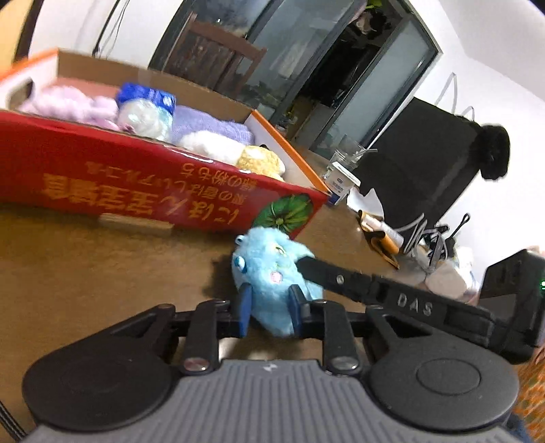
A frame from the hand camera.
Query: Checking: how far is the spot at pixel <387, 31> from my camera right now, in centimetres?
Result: The spot at pixel <387, 31> sits about 195.6 centimetres away.
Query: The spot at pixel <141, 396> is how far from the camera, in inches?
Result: Depth: 1.7 inches.
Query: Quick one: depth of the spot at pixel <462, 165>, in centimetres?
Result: Looks like 42.7 centimetres.
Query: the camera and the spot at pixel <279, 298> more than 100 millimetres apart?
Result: Yes
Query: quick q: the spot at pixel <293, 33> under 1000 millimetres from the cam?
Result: No
